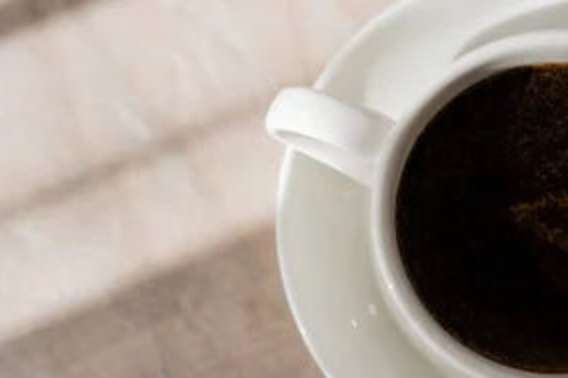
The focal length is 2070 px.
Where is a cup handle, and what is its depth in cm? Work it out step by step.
Pixel: (331, 131)
Endpoints: (271, 105), (379, 153)
Span in pixels = sqrt((379 - 271)^2 + (153 - 105)^2) = 118 px
Physical span ≈ 2.6 cm
Depth = focal length * physical span / span in pixels = 2070 * 2.6 / 118 = 45.6 cm
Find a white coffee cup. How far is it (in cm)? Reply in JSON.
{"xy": [395, 139], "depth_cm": 46.8}
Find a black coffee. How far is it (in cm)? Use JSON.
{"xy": [553, 217], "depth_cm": 49.1}
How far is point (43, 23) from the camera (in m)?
0.562
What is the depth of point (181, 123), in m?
0.554
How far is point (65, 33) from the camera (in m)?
0.560
